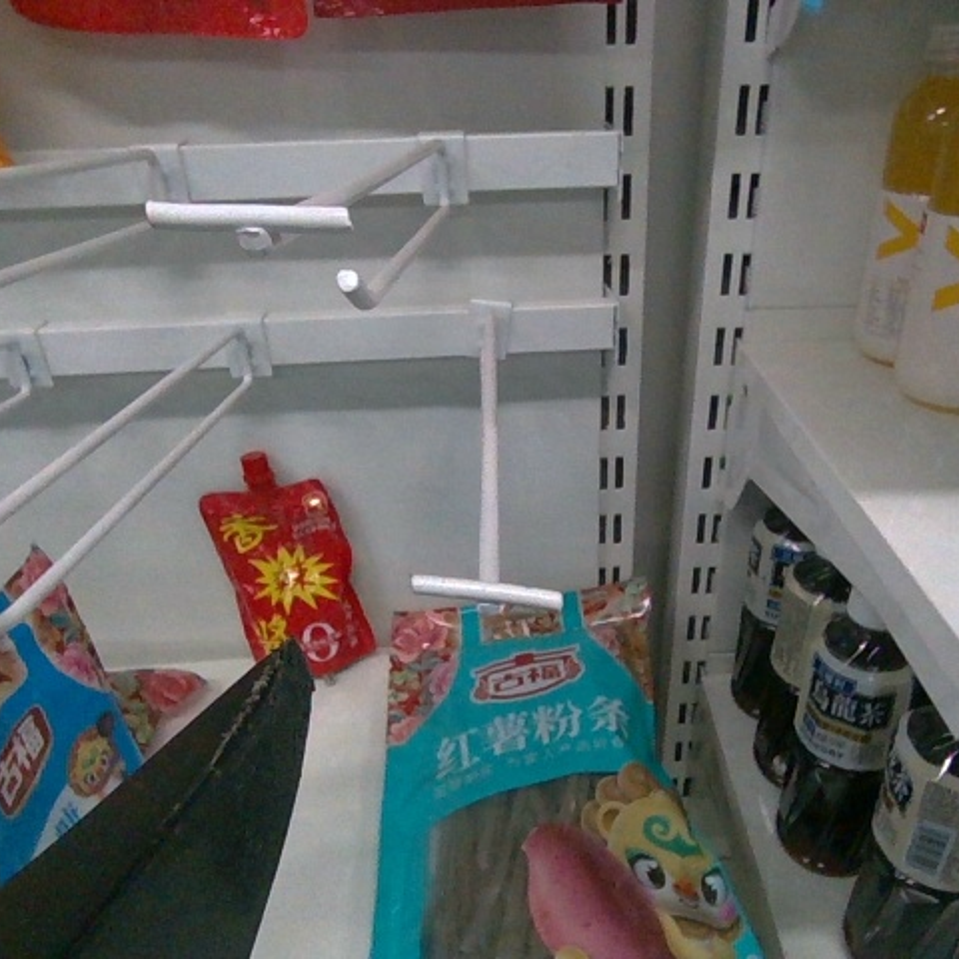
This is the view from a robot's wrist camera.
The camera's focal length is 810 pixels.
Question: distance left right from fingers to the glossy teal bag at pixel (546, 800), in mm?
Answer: 17 mm left

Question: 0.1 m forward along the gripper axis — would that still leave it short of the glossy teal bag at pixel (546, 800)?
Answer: yes

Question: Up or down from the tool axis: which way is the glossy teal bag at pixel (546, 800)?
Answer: down

